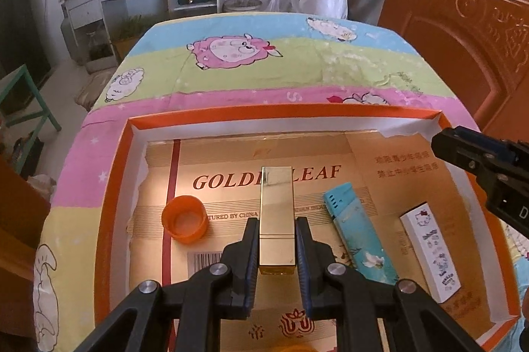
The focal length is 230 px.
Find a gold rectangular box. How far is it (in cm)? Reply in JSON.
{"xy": [277, 221], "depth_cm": 11.3}
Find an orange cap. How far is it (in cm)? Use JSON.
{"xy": [184, 218], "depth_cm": 14.6}
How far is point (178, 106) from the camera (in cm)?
21.4
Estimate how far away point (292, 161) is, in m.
0.182
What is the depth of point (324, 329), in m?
0.113
